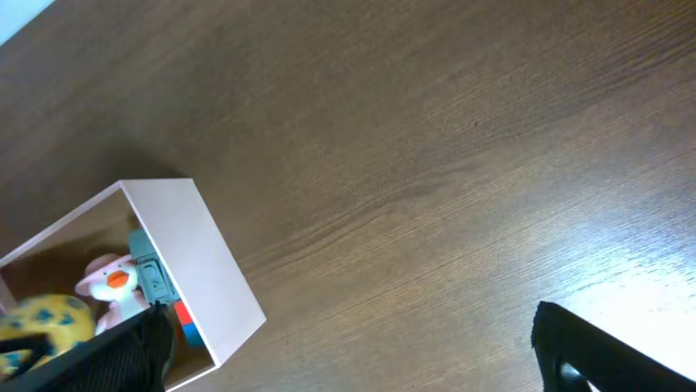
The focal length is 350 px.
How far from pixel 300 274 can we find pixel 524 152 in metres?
0.26

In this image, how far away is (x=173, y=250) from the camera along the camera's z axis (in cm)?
32.4

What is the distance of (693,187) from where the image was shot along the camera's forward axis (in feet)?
1.04

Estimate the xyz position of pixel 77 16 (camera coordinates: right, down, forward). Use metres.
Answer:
(-0.326, -0.217, 0.426)

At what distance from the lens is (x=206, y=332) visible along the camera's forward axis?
0.31 metres

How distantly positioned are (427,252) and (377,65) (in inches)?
7.84

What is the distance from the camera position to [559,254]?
342 mm

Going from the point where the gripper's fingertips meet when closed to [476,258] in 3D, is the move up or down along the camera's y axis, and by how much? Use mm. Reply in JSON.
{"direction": "down", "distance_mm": 30}

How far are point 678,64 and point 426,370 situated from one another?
0.38 metres

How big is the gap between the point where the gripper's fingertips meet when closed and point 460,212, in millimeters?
288

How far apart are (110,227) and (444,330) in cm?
39.5

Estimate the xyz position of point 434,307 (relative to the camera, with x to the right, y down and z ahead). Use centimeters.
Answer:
(9.3, 11.7, 36.7)

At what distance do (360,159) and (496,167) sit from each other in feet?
0.45

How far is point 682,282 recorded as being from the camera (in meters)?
0.32

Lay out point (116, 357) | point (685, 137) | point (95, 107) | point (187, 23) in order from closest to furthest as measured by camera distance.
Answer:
point (116, 357) → point (685, 137) → point (187, 23) → point (95, 107)

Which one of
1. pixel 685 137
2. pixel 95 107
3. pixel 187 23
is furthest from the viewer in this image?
pixel 95 107

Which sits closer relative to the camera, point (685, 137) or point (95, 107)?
point (685, 137)

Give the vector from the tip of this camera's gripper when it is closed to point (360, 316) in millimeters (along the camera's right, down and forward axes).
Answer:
(17, 97, 287)

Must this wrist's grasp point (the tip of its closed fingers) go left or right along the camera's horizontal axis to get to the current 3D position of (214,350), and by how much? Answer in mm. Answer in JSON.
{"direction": "left", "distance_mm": 113}

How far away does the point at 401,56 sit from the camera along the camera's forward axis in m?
0.36

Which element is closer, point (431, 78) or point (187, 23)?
point (431, 78)

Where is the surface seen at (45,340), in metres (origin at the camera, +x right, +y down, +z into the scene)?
(-0.260, 0.126, 0.303)

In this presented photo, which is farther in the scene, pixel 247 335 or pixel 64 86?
pixel 64 86

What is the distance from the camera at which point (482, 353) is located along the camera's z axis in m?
0.36

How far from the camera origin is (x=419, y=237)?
0.37m

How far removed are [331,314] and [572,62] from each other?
34.9cm

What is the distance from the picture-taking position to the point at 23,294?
14.27 inches
